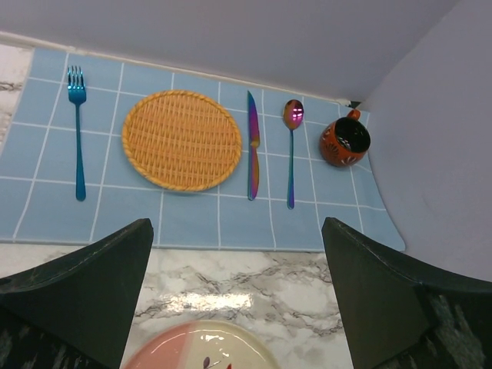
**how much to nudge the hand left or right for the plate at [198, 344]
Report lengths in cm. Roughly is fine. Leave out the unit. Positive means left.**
5

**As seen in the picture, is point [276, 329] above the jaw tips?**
no

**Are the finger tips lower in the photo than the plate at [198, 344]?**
no

